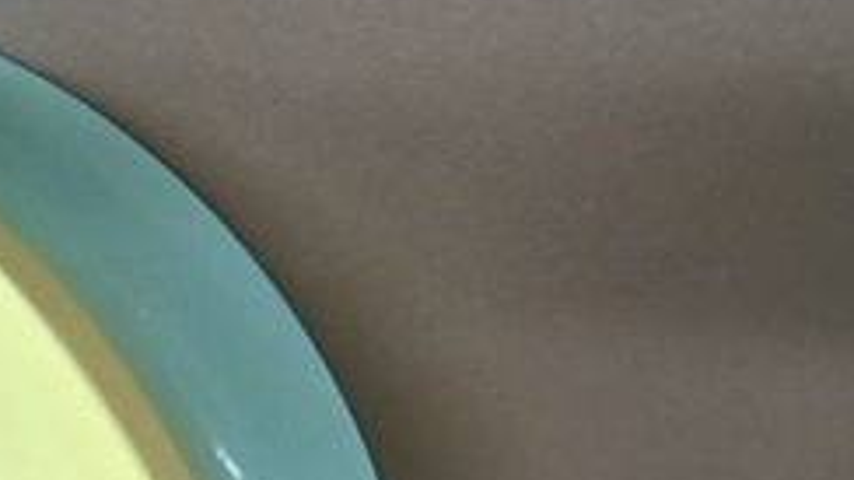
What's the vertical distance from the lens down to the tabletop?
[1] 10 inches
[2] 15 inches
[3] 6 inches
3

